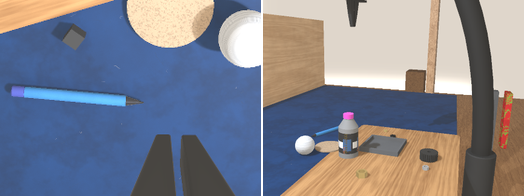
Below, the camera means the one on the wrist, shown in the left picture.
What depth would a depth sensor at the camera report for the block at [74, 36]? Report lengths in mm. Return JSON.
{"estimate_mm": 515}
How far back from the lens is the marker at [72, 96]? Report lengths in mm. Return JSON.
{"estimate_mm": 554}
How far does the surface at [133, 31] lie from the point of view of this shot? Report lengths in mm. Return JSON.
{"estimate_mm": 528}
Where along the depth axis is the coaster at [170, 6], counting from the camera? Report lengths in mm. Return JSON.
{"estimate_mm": 507}
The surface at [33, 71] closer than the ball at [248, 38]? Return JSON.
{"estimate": false}
